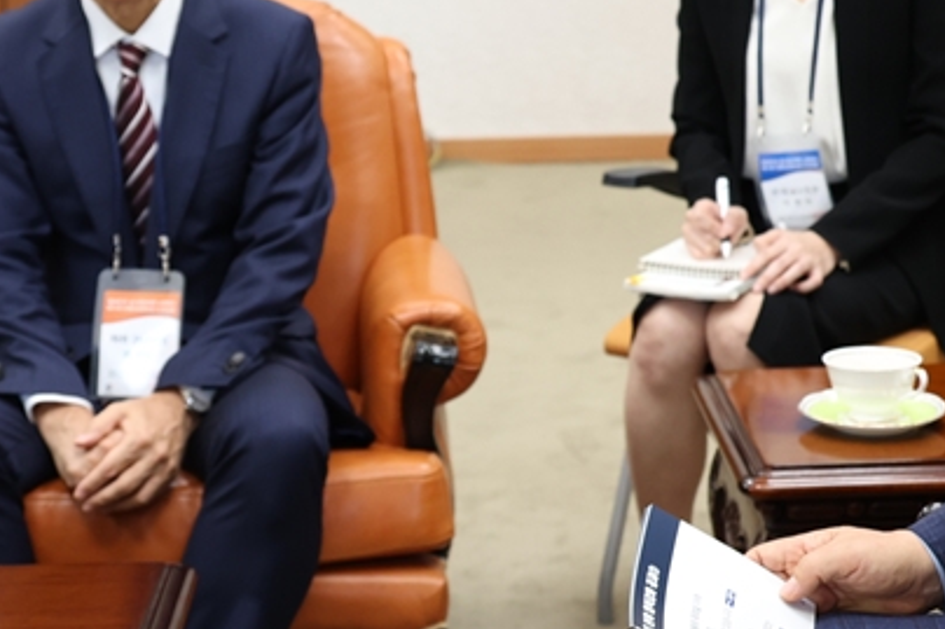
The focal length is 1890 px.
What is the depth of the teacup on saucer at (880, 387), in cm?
219.7
